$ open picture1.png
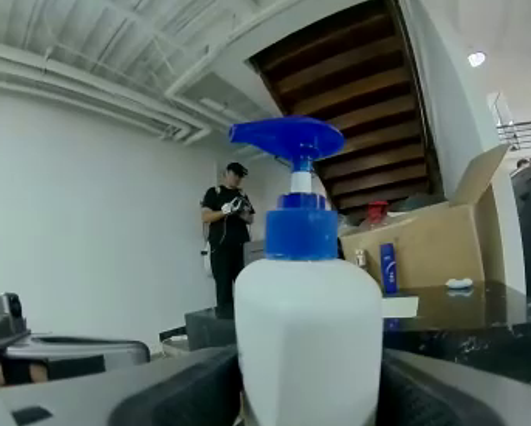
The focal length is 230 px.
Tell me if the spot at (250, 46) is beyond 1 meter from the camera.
yep

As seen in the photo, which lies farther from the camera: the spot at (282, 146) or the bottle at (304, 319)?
spot at (282, 146)

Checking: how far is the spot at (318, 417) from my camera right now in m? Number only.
0.05

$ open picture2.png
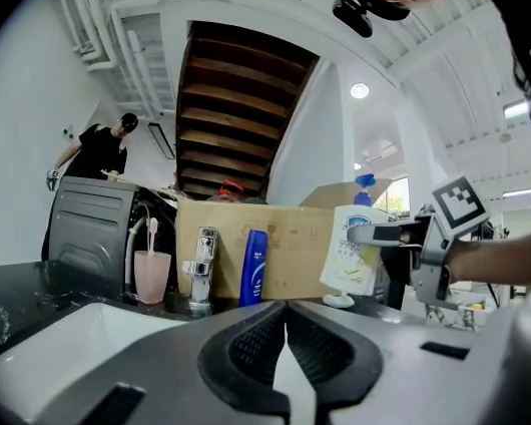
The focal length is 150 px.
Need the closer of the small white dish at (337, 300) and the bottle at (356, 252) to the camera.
bottle

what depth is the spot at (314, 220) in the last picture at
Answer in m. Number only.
0.41

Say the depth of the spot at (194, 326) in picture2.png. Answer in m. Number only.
0.07

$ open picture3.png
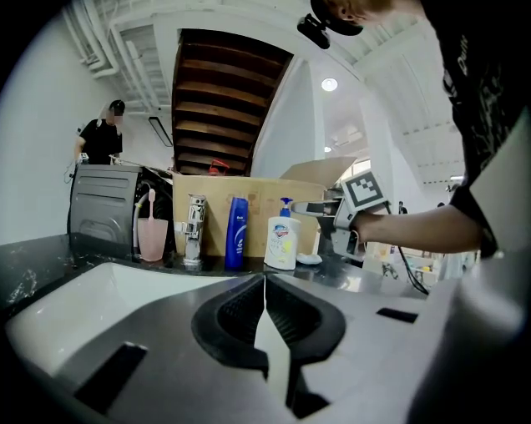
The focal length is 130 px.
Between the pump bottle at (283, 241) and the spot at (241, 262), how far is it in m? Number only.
0.13

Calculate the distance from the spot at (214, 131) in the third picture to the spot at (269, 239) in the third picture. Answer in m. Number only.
1.93

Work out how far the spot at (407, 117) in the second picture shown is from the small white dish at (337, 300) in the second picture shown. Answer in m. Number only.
1.96

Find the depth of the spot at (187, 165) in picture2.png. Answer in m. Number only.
2.16

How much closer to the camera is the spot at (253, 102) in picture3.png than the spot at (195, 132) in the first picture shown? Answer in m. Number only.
1.44

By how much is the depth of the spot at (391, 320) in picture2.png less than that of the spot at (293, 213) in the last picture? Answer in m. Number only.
0.20

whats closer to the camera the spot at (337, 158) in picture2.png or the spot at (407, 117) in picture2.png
spot at (337, 158) in picture2.png

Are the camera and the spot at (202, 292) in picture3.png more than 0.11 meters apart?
nope

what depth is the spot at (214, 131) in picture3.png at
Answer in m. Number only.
1.60

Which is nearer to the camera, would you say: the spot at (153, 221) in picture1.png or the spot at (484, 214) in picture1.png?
spot at (484, 214) in picture1.png

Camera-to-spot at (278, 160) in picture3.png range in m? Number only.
1.33

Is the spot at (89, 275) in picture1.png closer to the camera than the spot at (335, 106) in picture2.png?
nope

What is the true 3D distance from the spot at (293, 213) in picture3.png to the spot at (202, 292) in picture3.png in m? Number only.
0.39

